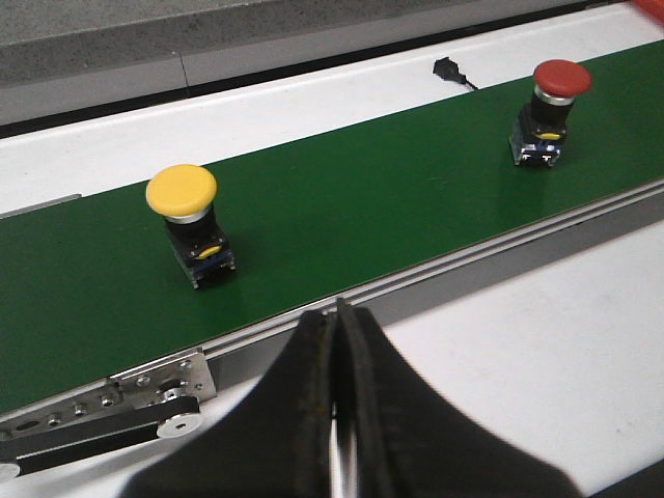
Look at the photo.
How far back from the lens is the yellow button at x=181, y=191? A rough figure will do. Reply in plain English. Around 274 millimeters.
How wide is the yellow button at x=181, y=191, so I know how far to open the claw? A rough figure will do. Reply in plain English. I'd say 37 millimeters.
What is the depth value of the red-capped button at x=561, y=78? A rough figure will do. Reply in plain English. About 344 millimeters from the camera.
